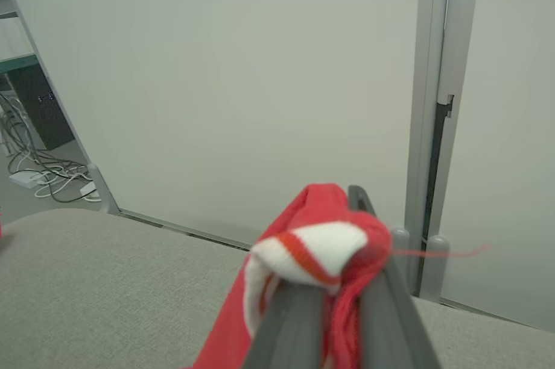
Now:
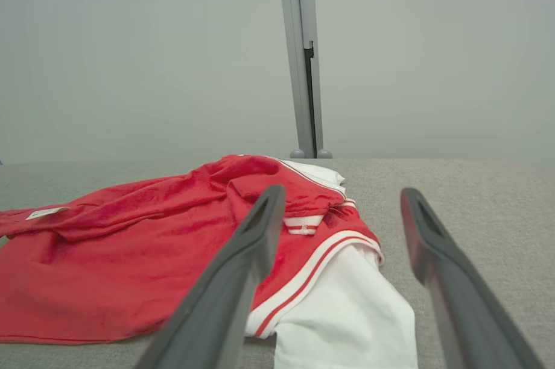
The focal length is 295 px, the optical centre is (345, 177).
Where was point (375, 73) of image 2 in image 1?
[546, 152]
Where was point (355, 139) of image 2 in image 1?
[486, 232]
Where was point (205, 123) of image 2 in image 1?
[293, 175]
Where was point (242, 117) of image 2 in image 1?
[338, 176]
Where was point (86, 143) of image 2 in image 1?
[175, 170]
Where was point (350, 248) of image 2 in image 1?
out of view
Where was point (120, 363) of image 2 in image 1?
out of view
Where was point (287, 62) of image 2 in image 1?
[409, 120]
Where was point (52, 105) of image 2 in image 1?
[147, 129]
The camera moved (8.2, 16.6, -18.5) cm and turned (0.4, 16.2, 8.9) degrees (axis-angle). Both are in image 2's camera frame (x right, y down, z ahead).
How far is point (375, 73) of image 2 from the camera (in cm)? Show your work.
In image 1: (546, 152)
Lens distortion: small
Corrected for the turn = (546, 152) rotated by (-0.4, -16.2, -8.9) degrees = (436, 136)
Disparity in y = 136 - 73 = 63 px
Pixels from centre = 136 - 177 = -41 px
Depth = (focal length * move down - pixels from centre * move ahead) / disparity = (295 * 16.6 - (-41) * (-18.5)) / 63 = (4897 - 758.5) / 63 = 4138.5 / 63 = 65.7 cm
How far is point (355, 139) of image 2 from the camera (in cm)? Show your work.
In image 1: (486, 232)
Lens distortion: small
Corrected for the turn = (486, 232) rotated by (-0.4, -16.2, -8.9) degrees = (400, 215)
Disparity in y = 215 - 139 = 76 px
Pixels from centre = 215 - 177 = 38 px
Depth = (focal length * move down - pixels from centre * move ahead) / disparity = (295 * 16.6 - 38 * (-18.5)) / 76 = (4897 - (-703)) / 76 = 5600 / 76 = 73.7 cm
